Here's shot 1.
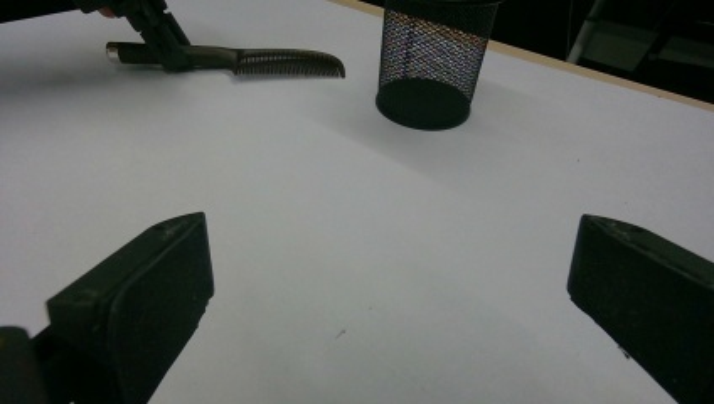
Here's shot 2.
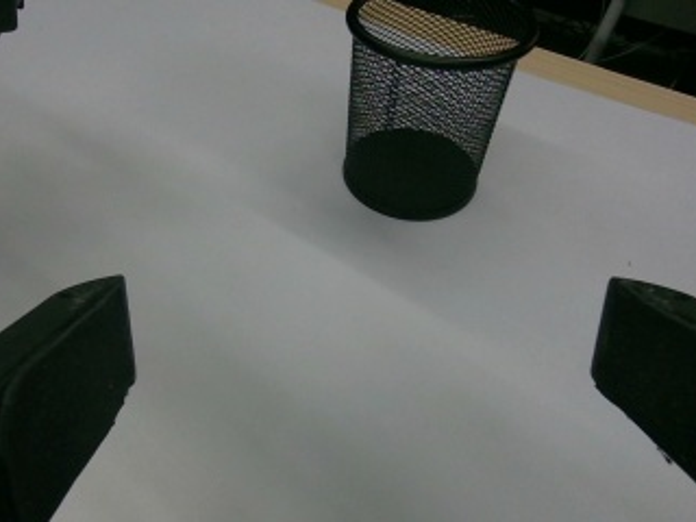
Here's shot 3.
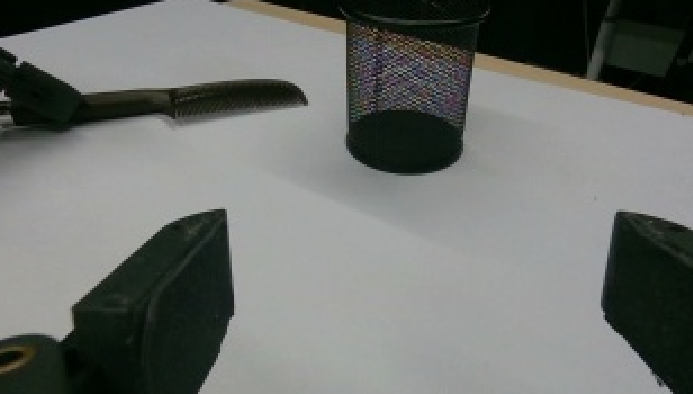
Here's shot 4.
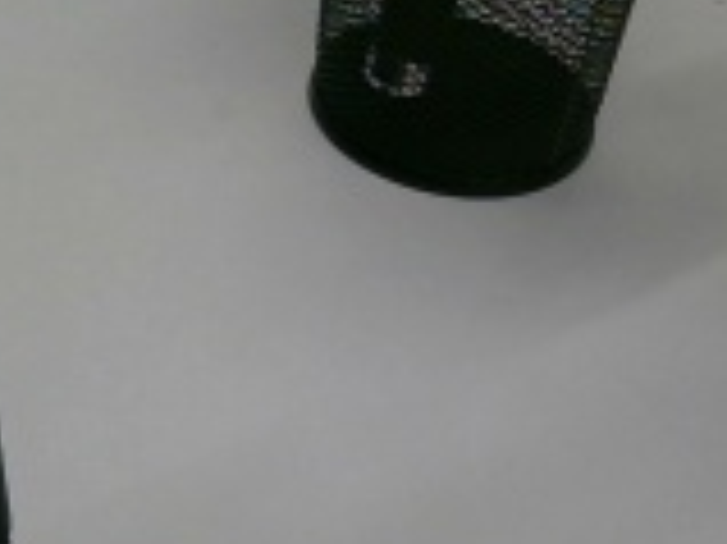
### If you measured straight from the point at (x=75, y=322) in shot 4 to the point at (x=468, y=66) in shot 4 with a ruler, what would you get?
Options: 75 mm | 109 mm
109 mm

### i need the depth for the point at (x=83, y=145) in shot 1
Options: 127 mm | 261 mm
261 mm

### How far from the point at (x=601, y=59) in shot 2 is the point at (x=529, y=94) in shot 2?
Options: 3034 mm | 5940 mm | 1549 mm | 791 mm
1549 mm

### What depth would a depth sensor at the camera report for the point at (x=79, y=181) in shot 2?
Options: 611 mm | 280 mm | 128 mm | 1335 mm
280 mm

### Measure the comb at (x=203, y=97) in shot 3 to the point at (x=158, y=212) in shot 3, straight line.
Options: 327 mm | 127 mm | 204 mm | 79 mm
127 mm

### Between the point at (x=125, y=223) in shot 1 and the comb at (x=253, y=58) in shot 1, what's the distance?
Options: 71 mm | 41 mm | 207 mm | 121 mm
207 mm

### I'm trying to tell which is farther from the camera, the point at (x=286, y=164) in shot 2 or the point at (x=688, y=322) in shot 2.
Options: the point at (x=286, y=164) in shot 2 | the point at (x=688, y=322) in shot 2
the point at (x=286, y=164) in shot 2

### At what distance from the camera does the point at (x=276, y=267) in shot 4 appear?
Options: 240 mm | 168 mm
240 mm

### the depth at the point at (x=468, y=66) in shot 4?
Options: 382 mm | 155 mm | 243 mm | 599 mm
243 mm

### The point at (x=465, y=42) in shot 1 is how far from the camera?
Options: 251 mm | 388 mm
251 mm

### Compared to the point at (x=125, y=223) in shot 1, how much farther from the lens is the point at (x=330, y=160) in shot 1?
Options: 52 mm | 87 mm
52 mm

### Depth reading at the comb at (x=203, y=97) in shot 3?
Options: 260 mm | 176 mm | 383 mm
383 mm

